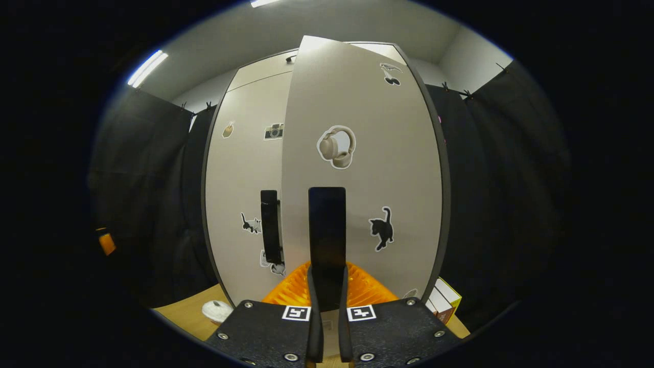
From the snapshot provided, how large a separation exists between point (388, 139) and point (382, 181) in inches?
1.85

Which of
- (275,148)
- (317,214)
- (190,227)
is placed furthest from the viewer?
(190,227)

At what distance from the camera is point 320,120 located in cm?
14.1

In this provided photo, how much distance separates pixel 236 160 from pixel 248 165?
24mm

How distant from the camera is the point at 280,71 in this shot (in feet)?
0.650

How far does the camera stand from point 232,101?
8.02 inches

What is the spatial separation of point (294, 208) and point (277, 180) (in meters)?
0.069

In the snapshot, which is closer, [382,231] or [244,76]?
[382,231]

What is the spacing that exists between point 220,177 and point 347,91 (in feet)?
0.686

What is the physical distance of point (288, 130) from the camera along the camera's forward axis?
138mm

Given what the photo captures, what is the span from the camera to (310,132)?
0.139m

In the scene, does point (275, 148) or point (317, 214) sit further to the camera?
point (275, 148)

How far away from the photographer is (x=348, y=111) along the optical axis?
14.3cm

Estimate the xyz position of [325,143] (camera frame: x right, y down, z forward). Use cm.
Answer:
(-0.3, -4.4, 14.0)

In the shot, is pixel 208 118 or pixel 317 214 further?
pixel 208 118

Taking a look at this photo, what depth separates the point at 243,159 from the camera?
0.647 feet

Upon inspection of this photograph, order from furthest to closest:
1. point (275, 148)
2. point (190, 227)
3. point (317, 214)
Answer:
1. point (190, 227)
2. point (275, 148)
3. point (317, 214)

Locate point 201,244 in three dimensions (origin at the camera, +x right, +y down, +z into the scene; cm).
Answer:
(-73.3, 37.0, 67.6)

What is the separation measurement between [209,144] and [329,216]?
233 mm

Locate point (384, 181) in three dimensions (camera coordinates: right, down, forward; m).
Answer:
(0.052, -0.007, 0.144)

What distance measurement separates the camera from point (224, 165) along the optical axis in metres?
0.200

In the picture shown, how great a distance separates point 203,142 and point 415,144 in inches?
41.14

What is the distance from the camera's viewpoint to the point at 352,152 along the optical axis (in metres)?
0.142
